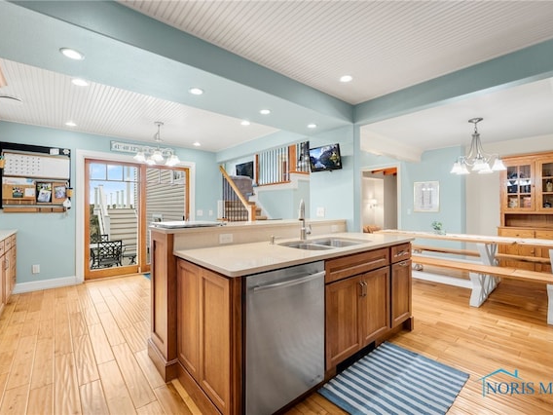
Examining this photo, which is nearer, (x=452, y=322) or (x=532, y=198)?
(x=452, y=322)

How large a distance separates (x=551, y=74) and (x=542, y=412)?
2460 mm

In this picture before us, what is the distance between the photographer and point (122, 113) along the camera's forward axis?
3722 mm

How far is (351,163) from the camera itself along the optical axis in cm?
349

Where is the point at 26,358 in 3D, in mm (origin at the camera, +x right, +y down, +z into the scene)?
(-2135, 1293, 2303)

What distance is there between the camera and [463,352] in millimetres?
2474

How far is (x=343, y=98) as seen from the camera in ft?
10.7

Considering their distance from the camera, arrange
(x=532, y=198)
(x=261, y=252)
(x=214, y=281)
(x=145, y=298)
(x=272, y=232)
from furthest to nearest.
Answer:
1. (x=532, y=198)
2. (x=145, y=298)
3. (x=272, y=232)
4. (x=261, y=252)
5. (x=214, y=281)

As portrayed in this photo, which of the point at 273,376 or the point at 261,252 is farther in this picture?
the point at 261,252

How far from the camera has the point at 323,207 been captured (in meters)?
3.90

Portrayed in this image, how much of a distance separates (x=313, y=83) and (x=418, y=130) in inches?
105

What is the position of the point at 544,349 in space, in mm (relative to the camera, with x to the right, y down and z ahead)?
(2440, 1288, 2504)

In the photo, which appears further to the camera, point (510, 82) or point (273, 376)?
point (510, 82)

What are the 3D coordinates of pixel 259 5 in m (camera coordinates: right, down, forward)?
(-0.11, -1.30, 1.75)

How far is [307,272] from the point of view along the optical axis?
182 cm

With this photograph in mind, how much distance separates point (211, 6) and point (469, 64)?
231 cm

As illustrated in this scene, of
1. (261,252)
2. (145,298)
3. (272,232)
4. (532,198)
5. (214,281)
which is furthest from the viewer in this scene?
(532,198)

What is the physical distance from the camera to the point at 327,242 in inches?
115

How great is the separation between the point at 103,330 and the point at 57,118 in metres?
3.11

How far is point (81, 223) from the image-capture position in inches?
181

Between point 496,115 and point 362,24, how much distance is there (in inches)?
123

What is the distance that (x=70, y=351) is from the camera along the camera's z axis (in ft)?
8.01

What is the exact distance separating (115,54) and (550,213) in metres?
7.04
